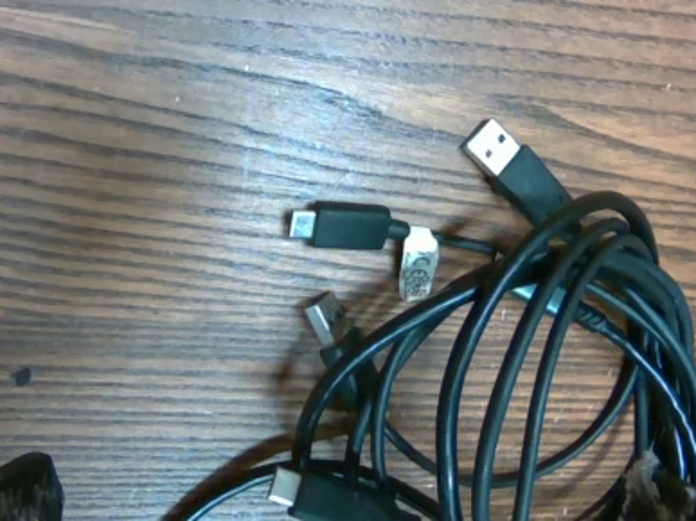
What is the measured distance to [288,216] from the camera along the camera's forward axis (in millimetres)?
161

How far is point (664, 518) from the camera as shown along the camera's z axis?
0.083m

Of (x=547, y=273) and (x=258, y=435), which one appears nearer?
(x=547, y=273)

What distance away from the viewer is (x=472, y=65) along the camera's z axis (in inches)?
6.74

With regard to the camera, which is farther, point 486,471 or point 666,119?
point 666,119

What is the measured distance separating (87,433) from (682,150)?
0.669 feet

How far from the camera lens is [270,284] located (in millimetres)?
162

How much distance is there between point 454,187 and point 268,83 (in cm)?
6.1

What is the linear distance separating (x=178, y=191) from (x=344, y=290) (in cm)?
5.3

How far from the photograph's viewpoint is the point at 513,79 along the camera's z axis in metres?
0.175

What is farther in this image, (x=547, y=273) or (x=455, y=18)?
(x=455, y=18)

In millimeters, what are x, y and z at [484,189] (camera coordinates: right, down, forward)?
(41, -21, 177)

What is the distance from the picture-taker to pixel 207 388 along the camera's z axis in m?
0.160

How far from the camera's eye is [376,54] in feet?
0.535

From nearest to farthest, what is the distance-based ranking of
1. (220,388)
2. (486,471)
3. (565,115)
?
(486,471)
(220,388)
(565,115)

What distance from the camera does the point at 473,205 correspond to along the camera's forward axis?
17.6 cm

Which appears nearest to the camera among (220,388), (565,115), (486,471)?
(486,471)

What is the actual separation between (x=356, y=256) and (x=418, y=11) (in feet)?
0.230

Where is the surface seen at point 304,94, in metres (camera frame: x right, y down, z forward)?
(-0.012, -0.044, 0.159)

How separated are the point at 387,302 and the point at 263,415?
0.048 metres

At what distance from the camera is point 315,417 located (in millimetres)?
156

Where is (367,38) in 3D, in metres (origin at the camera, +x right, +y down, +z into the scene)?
(0.005, -0.061, 0.162)

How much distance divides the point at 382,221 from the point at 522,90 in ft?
0.199
